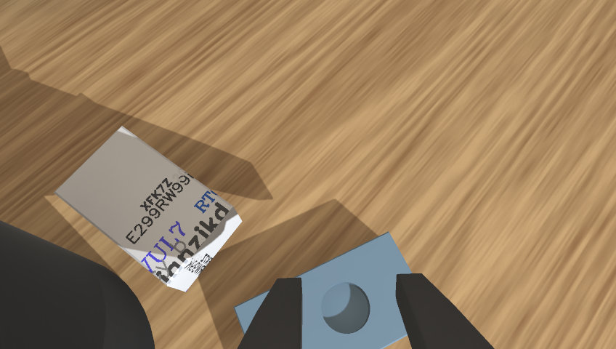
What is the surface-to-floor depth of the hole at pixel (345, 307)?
0.5 centimetres
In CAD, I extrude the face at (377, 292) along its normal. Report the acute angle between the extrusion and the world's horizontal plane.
90 deg
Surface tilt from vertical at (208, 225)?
89 deg
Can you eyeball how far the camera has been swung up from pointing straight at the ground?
22 deg
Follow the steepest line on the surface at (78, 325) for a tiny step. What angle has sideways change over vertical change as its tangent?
3 deg
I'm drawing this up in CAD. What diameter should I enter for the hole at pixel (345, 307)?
1.8 centimetres
